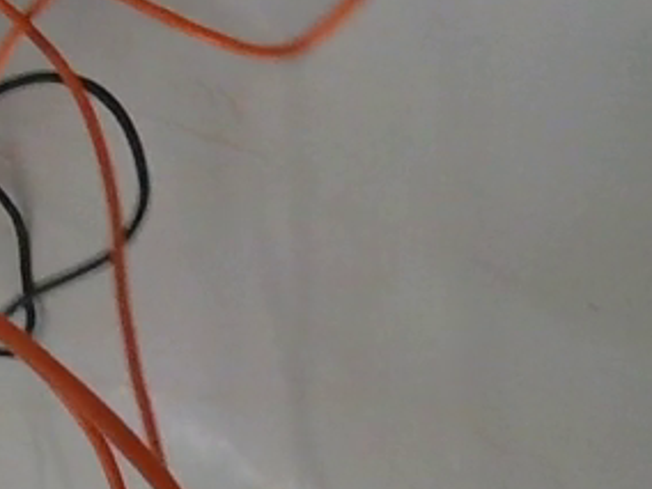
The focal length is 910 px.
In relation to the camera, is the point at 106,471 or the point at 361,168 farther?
the point at 106,471

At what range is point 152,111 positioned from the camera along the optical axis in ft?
0.484

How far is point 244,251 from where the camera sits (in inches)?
5.72

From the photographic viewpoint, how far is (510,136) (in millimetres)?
129

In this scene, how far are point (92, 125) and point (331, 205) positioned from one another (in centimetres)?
4.3

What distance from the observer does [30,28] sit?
15.0 cm

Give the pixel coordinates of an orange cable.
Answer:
(83,386)

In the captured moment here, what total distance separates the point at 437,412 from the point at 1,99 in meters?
0.092

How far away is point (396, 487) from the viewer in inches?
5.59

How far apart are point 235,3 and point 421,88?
1.24 inches

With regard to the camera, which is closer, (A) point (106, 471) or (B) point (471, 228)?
(B) point (471, 228)

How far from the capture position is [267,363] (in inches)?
5.78

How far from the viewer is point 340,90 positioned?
0.136m

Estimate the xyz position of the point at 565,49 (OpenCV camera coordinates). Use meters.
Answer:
(0.031, -0.025, 0.125)

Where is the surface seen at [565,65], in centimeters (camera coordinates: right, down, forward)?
(3.1, -2.3, 12.5)

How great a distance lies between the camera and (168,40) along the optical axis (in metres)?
0.144

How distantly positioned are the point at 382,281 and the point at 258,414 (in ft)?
0.104
